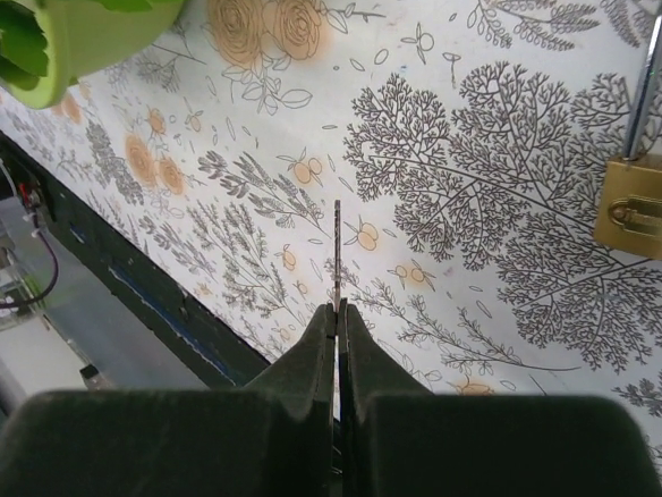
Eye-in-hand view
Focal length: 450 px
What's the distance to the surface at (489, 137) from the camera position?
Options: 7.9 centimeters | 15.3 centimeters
15.3 centimeters
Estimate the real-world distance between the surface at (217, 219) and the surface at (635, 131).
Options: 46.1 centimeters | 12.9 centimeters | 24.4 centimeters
24.4 centimeters
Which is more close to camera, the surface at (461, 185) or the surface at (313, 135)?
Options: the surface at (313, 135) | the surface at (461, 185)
the surface at (461, 185)
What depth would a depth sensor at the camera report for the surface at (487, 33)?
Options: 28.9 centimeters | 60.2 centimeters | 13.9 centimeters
13.9 centimeters
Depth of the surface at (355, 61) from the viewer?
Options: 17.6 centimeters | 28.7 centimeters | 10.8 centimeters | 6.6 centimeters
17.6 centimeters
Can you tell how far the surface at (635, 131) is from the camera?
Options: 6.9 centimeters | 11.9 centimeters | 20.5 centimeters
11.9 centimeters
